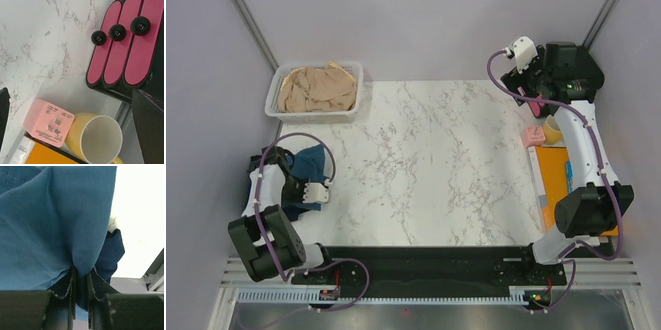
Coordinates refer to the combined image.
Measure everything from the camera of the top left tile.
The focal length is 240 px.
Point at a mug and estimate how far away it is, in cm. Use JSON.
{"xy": [98, 139], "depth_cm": 42.3}
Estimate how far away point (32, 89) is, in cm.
44.2
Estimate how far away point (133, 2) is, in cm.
43.9
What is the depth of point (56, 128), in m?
0.392
